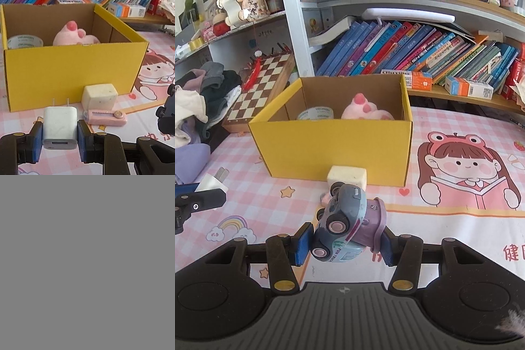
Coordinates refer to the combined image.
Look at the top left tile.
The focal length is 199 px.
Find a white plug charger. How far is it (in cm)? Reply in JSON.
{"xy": [60, 128], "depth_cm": 13.7}
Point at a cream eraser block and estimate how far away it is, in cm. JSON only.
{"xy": [100, 97], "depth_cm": 31.7}
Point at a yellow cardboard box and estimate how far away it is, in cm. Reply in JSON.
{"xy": [72, 69], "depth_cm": 30.0}
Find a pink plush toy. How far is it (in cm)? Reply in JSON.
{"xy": [74, 35], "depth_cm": 41.1}
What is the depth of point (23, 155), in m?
0.10
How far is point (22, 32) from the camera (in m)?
0.46
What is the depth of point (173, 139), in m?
0.30
